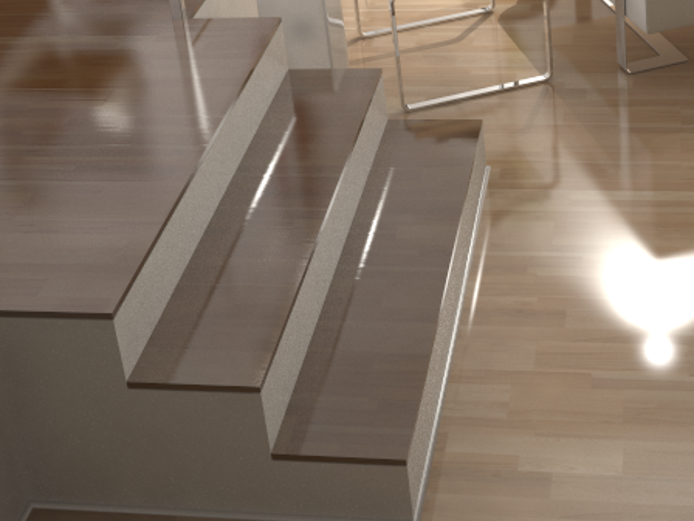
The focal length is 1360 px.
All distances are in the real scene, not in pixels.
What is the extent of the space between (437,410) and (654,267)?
0.66 meters

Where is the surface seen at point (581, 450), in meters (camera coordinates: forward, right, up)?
(2.74, 0.45, -0.35)

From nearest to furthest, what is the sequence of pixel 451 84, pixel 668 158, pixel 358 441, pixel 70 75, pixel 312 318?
1. pixel 358 441
2. pixel 312 318
3. pixel 70 75
4. pixel 668 158
5. pixel 451 84

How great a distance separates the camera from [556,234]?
332cm

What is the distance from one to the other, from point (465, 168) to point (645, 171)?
51cm

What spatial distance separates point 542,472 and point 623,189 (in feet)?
3.21

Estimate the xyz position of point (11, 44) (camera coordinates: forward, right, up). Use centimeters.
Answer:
(350, -86, 55)

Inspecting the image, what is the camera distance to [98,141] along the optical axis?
302 centimetres

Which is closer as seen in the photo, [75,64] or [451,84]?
[75,64]

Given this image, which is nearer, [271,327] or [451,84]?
[271,327]

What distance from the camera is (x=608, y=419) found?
2.80 m

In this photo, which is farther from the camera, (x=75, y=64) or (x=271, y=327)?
(x=75, y=64)

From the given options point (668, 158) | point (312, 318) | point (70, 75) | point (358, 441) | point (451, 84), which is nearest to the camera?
point (358, 441)

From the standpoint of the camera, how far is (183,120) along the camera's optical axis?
10.0 feet

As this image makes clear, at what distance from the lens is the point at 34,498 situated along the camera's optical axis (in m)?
2.81

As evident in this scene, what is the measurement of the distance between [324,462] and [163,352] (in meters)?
0.36

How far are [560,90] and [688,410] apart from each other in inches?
52.9

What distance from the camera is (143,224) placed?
273 centimetres

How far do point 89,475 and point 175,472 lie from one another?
0.58 feet

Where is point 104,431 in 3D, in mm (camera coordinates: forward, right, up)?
(2671, -445, -302)

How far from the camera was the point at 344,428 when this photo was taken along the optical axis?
2.65 metres

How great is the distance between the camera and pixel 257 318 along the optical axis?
269 centimetres

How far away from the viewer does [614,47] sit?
4.08m
